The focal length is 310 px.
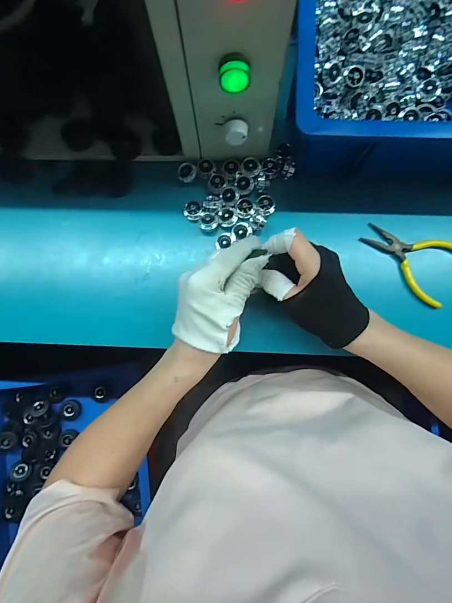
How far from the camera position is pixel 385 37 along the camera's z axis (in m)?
0.378

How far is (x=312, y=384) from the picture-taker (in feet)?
1.263

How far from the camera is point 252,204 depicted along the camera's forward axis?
394mm

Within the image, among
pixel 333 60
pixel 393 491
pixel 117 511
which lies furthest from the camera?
pixel 333 60

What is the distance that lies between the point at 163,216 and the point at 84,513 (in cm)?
32.2

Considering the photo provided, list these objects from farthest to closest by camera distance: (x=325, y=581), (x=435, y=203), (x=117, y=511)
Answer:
(x=435, y=203) → (x=117, y=511) → (x=325, y=581)

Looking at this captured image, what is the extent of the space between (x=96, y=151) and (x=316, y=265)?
31.6 centimetres

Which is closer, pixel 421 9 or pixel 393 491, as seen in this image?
pixel 393 491

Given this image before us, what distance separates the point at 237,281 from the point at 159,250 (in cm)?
13.9

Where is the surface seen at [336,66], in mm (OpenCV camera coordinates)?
(129, -273, 366)

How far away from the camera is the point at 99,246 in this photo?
0.399m

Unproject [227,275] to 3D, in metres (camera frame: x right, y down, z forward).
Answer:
(0.002, -0.025, 0.301)

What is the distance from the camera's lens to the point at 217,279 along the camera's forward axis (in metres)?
0.294

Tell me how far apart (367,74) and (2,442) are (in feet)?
2.693

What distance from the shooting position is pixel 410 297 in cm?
39.4

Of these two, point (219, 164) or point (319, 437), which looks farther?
point (219, 164)

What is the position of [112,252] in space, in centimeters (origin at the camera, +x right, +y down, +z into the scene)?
(-14.4, -6.1, 39.8)

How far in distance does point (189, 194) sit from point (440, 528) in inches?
15.15

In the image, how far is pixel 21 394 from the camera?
621 mm

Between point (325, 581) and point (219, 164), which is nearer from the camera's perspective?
point (325, 581)

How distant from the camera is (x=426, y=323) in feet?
1.282

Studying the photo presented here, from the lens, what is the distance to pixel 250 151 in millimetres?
392

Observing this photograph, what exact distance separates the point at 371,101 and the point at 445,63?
0.114 m
